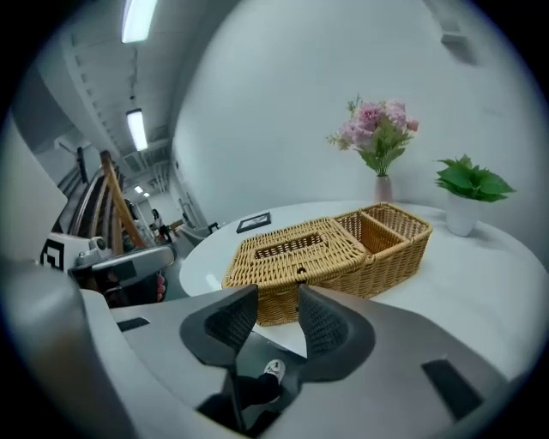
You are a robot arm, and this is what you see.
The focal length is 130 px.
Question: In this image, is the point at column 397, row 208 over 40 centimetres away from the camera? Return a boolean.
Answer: false

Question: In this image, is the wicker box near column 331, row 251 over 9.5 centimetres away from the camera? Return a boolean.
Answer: true

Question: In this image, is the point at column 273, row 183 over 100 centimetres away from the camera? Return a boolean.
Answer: false

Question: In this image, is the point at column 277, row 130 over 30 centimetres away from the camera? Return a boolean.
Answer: true

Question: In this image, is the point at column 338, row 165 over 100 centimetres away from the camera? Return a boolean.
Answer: false

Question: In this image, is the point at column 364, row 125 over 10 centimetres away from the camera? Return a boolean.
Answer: true

